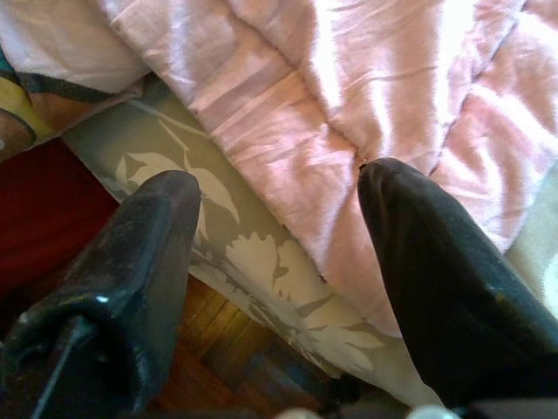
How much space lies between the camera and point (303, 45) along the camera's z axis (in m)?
0.160

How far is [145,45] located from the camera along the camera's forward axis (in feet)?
0.554

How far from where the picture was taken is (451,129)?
152mm

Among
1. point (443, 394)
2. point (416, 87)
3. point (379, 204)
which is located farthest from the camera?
point (416, 87)

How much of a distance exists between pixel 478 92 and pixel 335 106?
6.6cm

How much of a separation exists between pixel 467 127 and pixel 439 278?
11.5 centimetres

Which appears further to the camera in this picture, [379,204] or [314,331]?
[314,331]

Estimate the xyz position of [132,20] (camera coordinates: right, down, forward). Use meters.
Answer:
(-0.069, -0.090, 0.165)

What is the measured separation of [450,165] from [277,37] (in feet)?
0.320

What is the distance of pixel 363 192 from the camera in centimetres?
10.5

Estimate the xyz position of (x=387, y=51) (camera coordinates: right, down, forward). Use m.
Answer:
(0.051, -0.071, 0.157)

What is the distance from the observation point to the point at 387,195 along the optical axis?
0.277 ft

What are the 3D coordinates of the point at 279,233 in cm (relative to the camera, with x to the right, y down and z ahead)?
(0.2, 1.4, 17.9)

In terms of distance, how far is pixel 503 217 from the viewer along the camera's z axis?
0.140 meters

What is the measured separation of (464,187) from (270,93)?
0.097m

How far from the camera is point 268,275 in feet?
0.629

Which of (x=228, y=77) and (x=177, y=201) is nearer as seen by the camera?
(x=177, y=201)

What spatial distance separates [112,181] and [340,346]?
0.602 feet

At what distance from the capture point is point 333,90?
15.9cm

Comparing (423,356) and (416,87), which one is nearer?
(423,356)

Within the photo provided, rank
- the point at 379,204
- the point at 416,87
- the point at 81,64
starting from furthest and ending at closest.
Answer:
the point at 81,64
the point at 416,87
the point at 379,204

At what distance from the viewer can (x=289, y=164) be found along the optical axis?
16.4 centimetres
